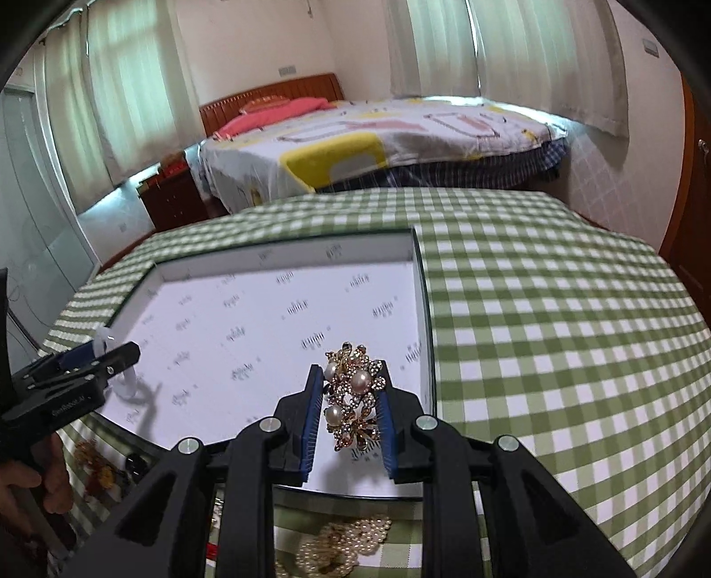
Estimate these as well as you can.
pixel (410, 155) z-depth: 53.8cm
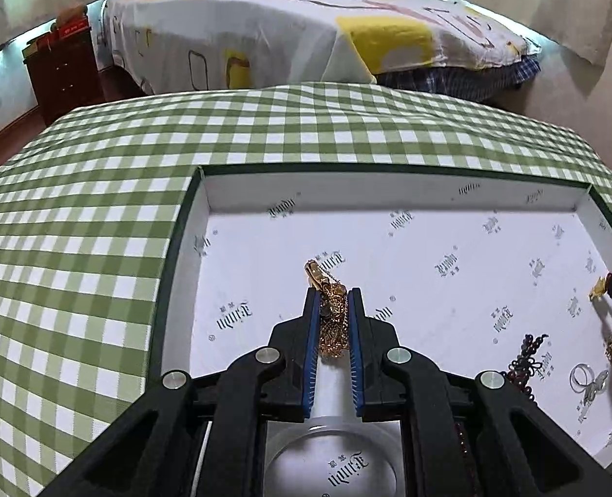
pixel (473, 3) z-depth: 97.5cm
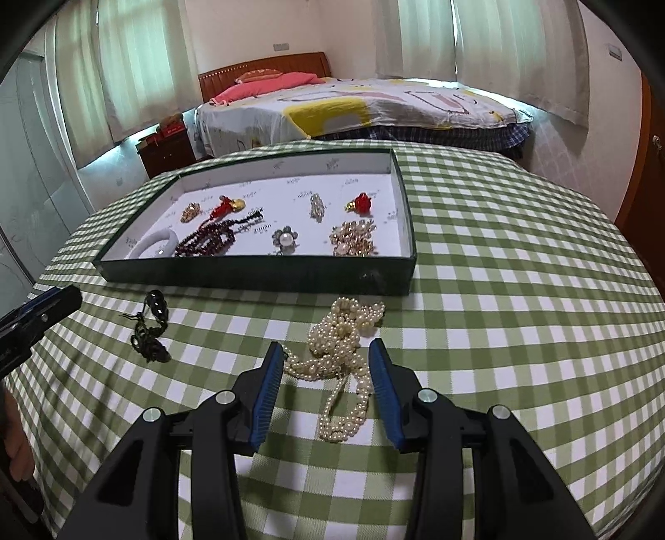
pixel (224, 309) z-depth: 17.5cm
